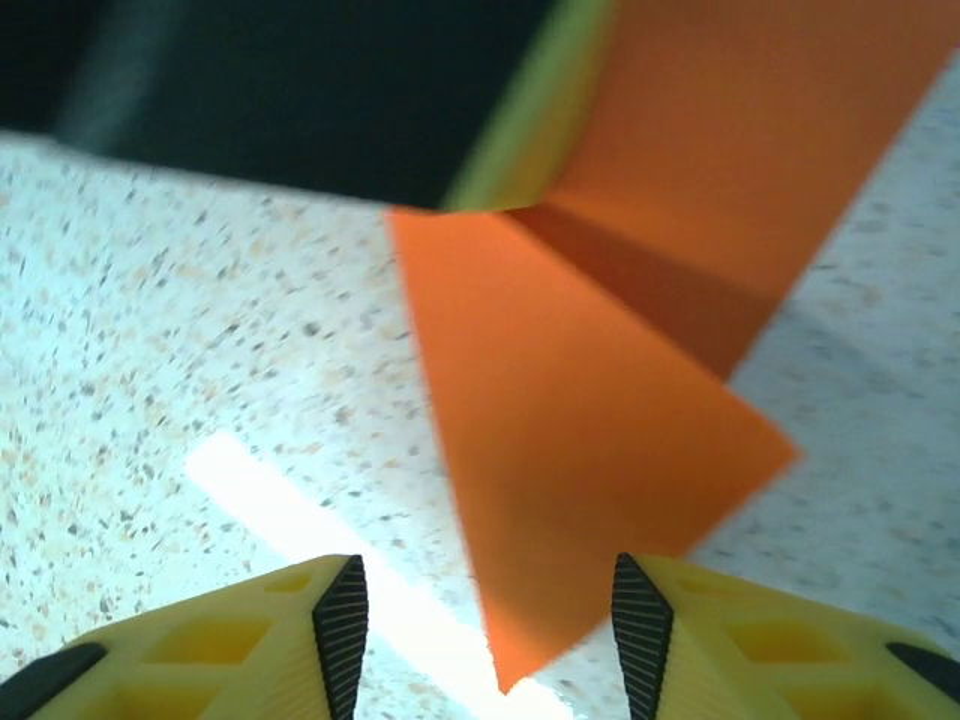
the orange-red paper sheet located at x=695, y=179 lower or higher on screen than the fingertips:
Higher
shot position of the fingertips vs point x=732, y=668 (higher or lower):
Higher
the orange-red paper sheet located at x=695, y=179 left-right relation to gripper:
Right
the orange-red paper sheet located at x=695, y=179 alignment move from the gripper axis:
Right 47 millimetres, then up 51 millimetres
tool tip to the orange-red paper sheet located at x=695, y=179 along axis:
71 millimetres
